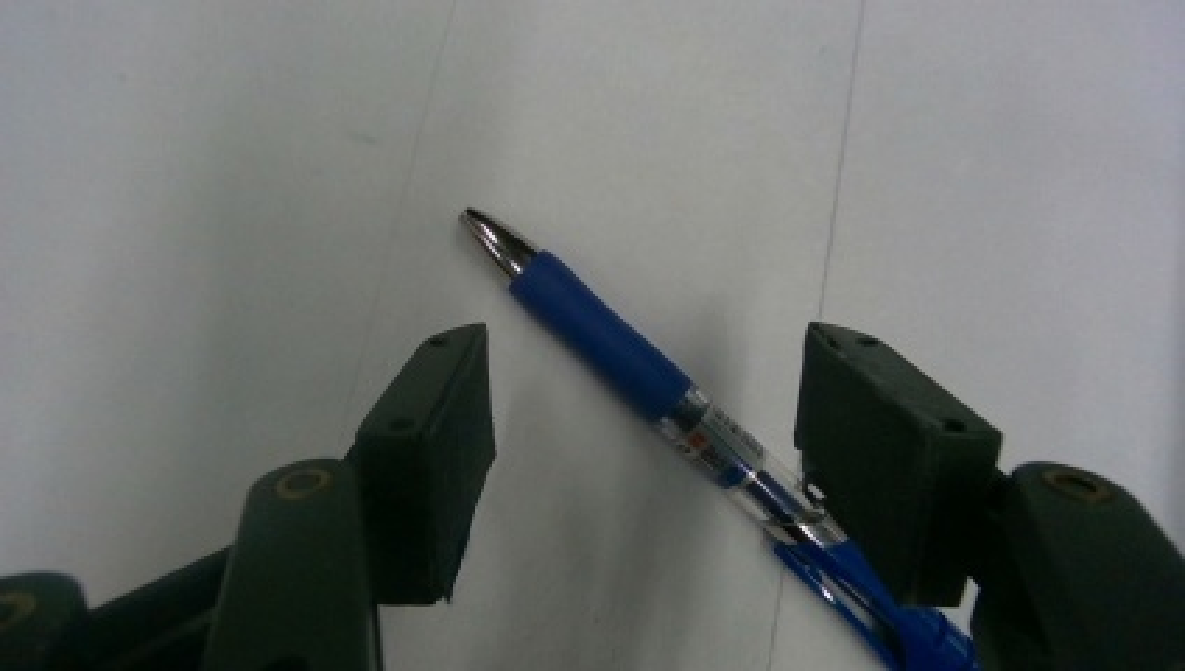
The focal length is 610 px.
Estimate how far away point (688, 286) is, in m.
0.129
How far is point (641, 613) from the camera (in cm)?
12.1
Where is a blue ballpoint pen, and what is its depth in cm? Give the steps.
Location: (912, 636)
Edges: (696, 465), (736, 422)
Size in the image = sqrt((736 - 696)**2 + (465 - 422)**2) = 59 px
Physical size ~ 1.2 cm
Distance = focal length * physical size / size in the image = 610 * 1.2 / 59 = 12.4 cm
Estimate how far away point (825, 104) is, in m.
0.139
